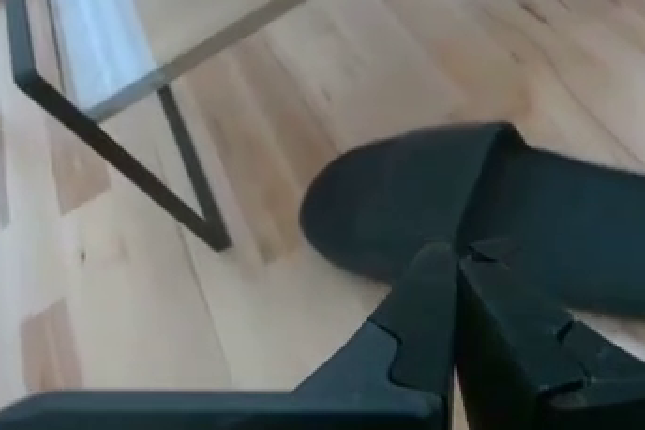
remaining end effector advance to the black slide at 544,226 - 195 millimeters.
the black slide at 544,226 side relative to gripper (left/right) - Right.
